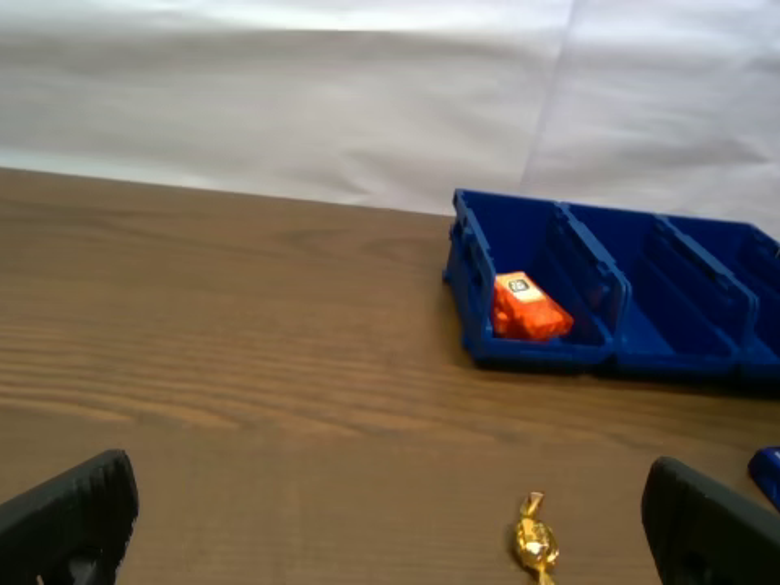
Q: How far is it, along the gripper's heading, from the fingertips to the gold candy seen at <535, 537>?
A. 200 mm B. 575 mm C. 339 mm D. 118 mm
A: D
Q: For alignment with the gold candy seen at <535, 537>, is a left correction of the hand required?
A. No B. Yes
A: A
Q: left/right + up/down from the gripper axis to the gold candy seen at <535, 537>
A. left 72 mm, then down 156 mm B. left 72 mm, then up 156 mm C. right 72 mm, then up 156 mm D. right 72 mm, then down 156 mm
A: D
